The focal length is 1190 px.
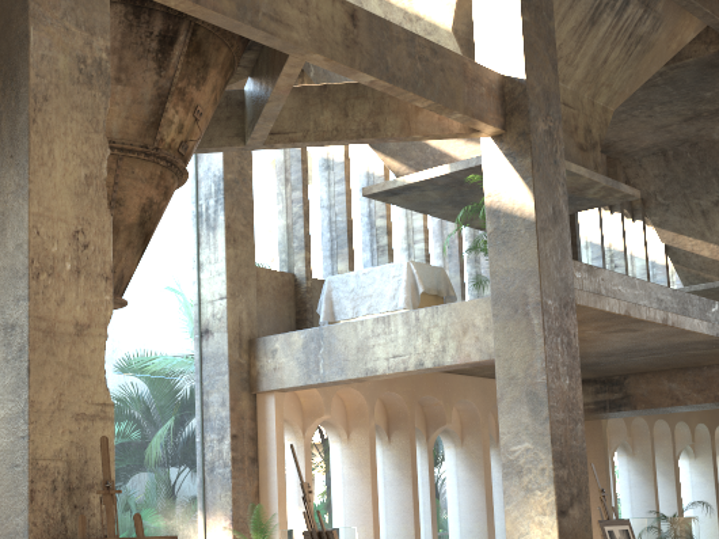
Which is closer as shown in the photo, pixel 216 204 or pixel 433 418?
pixel 216 204

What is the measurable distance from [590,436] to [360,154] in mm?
37192

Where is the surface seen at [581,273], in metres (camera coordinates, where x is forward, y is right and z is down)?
(13.87, 2.52, 0.06)

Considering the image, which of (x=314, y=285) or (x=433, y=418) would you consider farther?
(x=433, y=418)

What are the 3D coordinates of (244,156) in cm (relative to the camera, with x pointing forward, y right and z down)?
(1620, -156, -152)

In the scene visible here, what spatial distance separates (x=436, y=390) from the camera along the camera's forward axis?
1826cm

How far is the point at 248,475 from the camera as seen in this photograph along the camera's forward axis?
1522cm

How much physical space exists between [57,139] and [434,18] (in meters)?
9.41

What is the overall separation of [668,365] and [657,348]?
2161 millimetres

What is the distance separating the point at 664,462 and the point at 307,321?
36.2 feet

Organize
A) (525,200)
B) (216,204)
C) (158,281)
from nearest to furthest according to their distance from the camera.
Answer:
1. (525,200)
2. (216,204)
3. (158,281)

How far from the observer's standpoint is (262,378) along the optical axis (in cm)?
1541

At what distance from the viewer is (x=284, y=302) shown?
54.1 feet

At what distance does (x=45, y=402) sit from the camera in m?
6.67

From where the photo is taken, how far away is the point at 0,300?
22.6 feet

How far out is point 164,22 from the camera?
33.8 ft

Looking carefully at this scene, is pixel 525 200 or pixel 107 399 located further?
pixel 525 200

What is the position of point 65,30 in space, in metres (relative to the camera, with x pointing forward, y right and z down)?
(7.28, -1.80, -1.46)

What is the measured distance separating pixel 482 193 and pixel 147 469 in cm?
4103

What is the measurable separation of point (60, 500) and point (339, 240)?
36.7 ft

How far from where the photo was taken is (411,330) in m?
14.0

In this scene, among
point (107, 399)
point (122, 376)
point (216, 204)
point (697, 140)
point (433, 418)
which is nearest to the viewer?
point (107, 399)

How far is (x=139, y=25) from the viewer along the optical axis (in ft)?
33.4
